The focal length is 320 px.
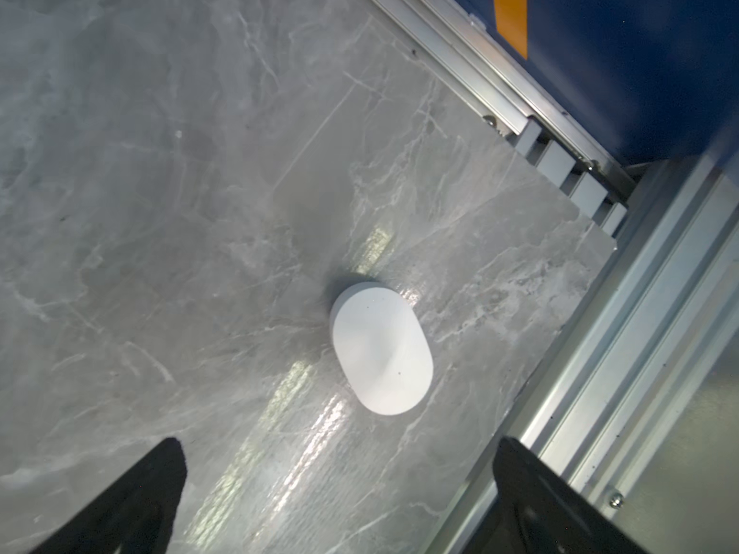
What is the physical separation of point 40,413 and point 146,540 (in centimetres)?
11.8

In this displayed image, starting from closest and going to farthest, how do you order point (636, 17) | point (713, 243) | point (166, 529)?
point (166, 529) → point (636, 17) → point (713, 243)

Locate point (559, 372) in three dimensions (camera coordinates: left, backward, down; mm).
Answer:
(-112, -205, 53)

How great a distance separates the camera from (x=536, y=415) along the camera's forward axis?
204 mm

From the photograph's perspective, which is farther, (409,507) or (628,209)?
(628,209)

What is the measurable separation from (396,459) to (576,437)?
0.115 metres

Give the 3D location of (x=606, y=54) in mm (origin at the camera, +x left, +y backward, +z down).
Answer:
(-123, -180, -110)

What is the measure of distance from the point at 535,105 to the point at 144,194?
0.735 ft

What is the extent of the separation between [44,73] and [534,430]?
30.0cm

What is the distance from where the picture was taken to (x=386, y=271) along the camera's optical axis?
0.557 ft

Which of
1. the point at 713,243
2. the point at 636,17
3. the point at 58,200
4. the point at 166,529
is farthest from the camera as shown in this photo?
the point at 713,243

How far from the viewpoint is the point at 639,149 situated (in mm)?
221

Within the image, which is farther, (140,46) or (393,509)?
(393,509)

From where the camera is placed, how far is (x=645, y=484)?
229mm

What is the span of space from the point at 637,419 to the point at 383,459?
0.166 metres

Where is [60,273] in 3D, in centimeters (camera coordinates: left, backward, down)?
(14.0, -13.2, -0.1)

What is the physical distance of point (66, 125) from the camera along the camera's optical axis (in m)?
0.126

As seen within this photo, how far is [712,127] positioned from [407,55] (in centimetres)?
16.9

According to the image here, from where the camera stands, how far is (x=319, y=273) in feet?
0.529

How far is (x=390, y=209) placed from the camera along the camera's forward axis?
166 mm

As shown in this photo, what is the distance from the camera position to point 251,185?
5.81 inches

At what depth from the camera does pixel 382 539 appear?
19.2 centimetres

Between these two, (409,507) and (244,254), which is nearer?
(244,254)
